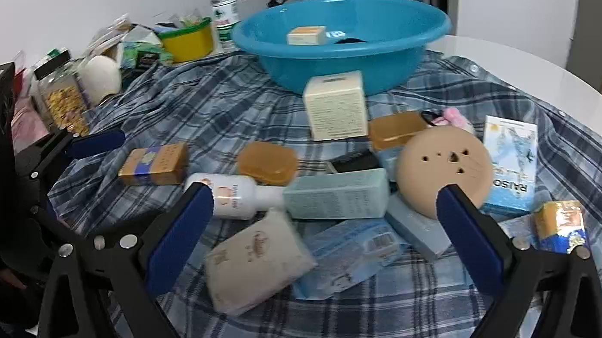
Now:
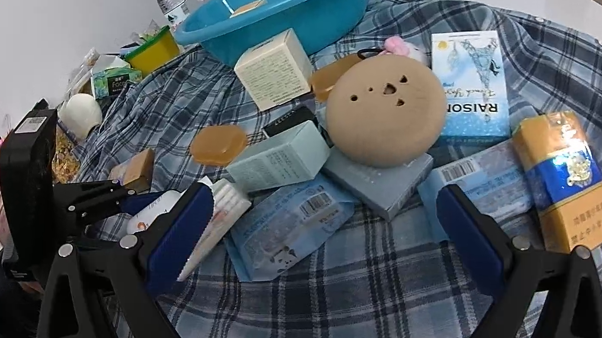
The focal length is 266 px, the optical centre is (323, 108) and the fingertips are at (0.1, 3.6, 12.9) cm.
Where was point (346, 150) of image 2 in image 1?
[412, 200]
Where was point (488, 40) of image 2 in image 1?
[529, 131]
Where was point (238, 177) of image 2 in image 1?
[296, 203]
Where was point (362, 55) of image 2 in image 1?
[424, 117]
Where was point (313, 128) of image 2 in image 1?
[385, 176]
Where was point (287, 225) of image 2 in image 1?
[354, 256]
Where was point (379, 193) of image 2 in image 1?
[431, 240]
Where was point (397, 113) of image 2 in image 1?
[457, 179]
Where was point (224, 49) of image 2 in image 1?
[281, 67]
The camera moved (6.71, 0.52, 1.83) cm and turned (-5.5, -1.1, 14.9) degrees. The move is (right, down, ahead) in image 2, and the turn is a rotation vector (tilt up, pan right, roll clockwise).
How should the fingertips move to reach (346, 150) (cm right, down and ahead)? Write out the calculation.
In image 1: (412, 200)
Lens distortion: too large to triangulate
Depth ≈ 16.2 cm
Right of the camera = (x - centre x) * depth / focal length = (346 - 323) * 16.2 / 266 = 1.4 cm
Down from the camera = (y - centre y) * depth / focal length = (150 - 108) * 16.2 / 266 = 2.6 cm
Offset = (right, down, depth) - fingertips = (1.4, 2.6, 16.2) - (0.1, 3.6, 12.9) = (1.3, -1.0, 3.3) cm
Between the fingers? no
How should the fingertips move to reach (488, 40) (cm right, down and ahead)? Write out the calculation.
In image 1: (529, 131)
Lens distortion: too large to triangulate
Depth ≈ 16.9 cm
Right of the camera ≈ 12.5 cm
Down from the camera ≈ -5.2 cm
Offset = (right, down, depth) - fingertips = (12.5, -5.2, 16.9) - (0.1, 3.6, 12.9) = (12.4, -8.8, 4.0) cm
Between the fingers? no
